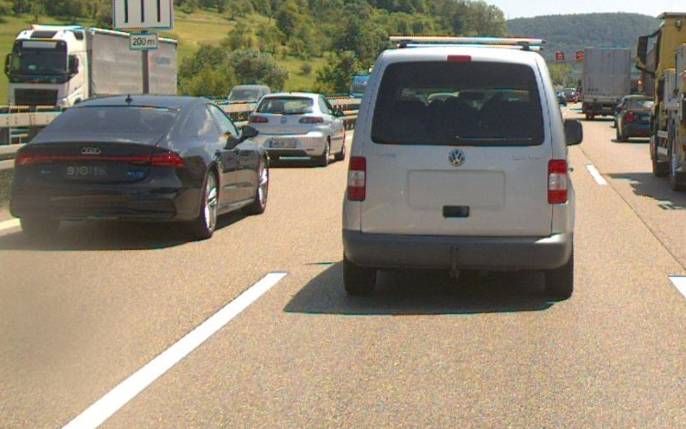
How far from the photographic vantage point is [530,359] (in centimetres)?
806

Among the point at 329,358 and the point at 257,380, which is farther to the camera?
the point at 329,358

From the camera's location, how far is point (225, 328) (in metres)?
9.25

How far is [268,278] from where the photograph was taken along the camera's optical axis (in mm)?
11497

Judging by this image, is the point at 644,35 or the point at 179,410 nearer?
the point at 179,410

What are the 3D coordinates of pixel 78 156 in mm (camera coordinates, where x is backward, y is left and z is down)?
(-13461, 2443, -530)

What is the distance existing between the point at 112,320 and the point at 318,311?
4.50 ft

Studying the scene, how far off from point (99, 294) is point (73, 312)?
967 millimetres

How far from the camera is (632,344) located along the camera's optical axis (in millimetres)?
8409

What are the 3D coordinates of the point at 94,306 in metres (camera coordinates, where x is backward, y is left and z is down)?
(-10.20, 1.72, 0.60)

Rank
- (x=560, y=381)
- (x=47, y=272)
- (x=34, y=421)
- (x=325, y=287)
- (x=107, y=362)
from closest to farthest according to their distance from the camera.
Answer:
(x=34, y=421), (x=560, y=381), (x=107, y=362), (x=325, y=287), (x=47, y=272)

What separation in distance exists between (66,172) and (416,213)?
4930 mm

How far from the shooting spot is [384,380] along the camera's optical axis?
24.5 feet

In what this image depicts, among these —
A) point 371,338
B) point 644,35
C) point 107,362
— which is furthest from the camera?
point 644,35

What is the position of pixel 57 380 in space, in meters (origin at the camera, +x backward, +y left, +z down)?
(-7.65, 1.47, 0.81)

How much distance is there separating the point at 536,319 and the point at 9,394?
3552 millimetres

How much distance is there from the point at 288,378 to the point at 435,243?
2222mm

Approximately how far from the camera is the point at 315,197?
2015cm

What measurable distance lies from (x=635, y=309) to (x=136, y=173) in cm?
554

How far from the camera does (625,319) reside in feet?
30.4

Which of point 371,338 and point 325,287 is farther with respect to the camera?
point 325,287

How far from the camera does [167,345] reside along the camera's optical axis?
8.64m

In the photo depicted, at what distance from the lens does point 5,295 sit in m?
10.8
